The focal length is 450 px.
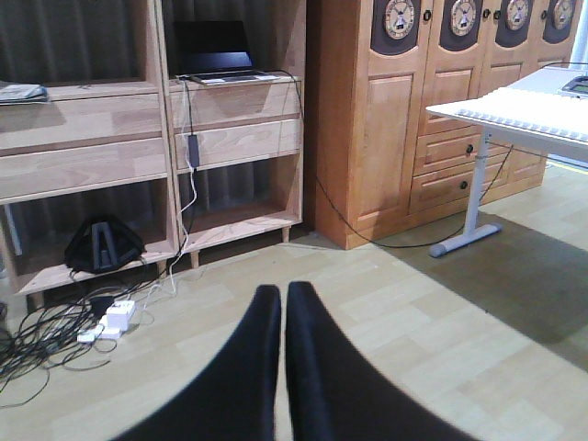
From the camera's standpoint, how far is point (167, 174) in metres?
1.705

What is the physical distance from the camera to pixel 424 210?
230.9 cm

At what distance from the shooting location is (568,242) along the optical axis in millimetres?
2180

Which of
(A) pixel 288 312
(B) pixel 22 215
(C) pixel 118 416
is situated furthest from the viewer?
(B) pixel 22 215

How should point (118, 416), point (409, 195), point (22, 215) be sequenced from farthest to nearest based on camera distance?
1. point (409, 195)
2. point (22, 215)
3. point (118, 416)

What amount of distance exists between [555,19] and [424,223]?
4.107ft

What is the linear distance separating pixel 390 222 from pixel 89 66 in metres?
1.470

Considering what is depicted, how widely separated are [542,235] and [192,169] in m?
1.706

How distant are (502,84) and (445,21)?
0.583 m

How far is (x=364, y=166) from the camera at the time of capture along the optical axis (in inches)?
77.61

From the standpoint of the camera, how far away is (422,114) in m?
2.055

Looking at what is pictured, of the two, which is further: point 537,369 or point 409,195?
point 409,195

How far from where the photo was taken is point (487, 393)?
1.316 m

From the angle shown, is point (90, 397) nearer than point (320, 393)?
No

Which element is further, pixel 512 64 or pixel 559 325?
pixel 512 64

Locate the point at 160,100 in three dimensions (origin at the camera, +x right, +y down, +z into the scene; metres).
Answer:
(-0.430, -0.358, 1.598)

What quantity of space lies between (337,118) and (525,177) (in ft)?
4.870

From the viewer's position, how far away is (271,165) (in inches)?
88.48

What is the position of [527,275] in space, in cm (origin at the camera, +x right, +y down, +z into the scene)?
(101.3, 30.0, 190.4)

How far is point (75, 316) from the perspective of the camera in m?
1.632

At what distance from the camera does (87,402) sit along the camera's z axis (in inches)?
50.77

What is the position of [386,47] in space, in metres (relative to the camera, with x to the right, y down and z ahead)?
(0.407, -0.615, 1.806)

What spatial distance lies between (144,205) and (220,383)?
6.942 feet
